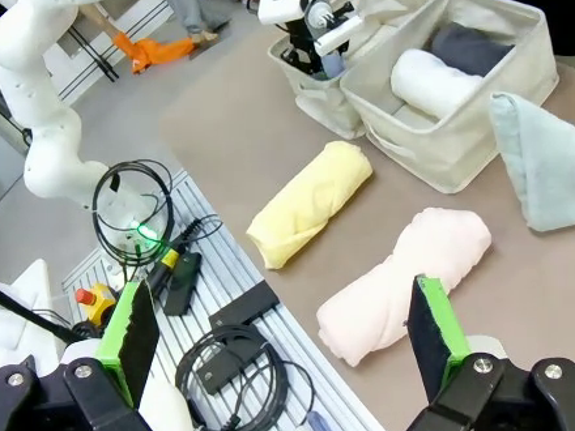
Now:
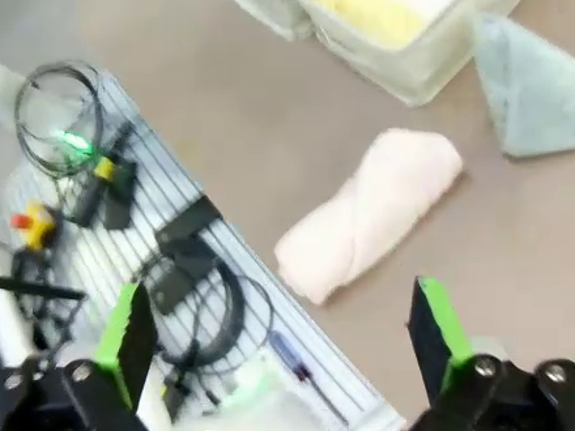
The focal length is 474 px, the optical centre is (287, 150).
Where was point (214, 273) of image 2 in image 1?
[262, 358]
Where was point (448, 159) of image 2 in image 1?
[478, 233]
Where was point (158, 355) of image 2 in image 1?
[198, 427]
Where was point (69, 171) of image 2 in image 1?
[138, 261]
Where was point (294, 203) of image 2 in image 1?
[339, 281]
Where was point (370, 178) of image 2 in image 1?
[405, 249]
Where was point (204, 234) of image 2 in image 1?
[257, 323]
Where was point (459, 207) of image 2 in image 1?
[489, 279]
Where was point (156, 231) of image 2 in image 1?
[211, 316]
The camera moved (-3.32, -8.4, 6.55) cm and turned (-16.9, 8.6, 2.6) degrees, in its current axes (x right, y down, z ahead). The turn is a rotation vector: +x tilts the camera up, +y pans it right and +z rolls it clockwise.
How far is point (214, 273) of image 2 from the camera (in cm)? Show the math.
Same point in image 1: (262, 358)
Lens distortion: too large to triangulate
Depth ≈ 79.3 cm
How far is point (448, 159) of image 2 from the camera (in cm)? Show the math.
Same point in image 1: (478, 233)
Lens distortion: too large to triangulate
Depth ≈ 50.5 cm
